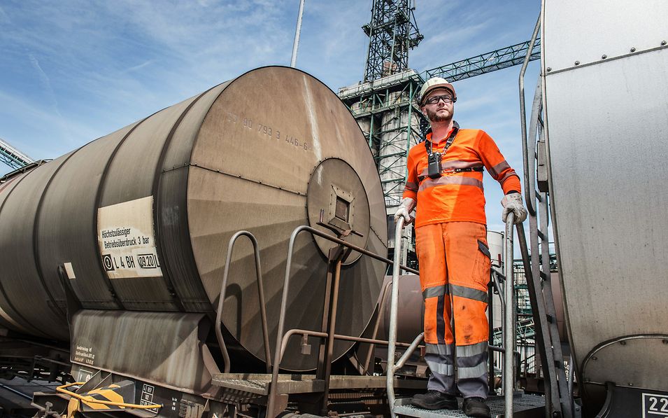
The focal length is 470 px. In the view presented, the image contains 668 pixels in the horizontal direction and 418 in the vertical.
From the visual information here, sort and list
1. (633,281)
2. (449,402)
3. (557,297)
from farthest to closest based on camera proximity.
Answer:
(557,297), (449,402), (633,281)

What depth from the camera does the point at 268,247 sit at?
4043 mm

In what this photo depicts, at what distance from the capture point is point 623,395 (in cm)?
221

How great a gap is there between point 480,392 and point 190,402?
2074mm

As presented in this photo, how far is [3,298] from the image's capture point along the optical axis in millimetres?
6301

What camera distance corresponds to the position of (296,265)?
13.7 feet

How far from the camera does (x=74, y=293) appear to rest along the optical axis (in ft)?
16.4

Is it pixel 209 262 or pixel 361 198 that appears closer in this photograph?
pixel 209 262

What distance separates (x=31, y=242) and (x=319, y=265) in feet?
11.8

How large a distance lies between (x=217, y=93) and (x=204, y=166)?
0.68 metres

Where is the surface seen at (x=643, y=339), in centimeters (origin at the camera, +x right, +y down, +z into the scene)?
(139, 59, 212)

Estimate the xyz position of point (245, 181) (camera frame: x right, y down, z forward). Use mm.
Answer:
(-736, -228, 3926)

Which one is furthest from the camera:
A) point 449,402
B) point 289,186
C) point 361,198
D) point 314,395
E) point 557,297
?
point 557,297

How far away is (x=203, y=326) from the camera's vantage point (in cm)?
368

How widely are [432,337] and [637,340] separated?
1.20 meters

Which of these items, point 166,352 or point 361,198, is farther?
point 361,198

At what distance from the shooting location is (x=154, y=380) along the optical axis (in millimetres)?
3803

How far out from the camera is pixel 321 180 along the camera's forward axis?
180 inches

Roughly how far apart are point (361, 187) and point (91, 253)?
2.85m

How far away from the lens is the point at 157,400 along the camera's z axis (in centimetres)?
370

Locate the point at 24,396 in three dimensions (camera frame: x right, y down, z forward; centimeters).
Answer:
(-448, 272, 681)

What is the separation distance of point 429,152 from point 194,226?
72.5 inches

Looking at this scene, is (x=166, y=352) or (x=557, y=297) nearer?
(x=166, y=352)
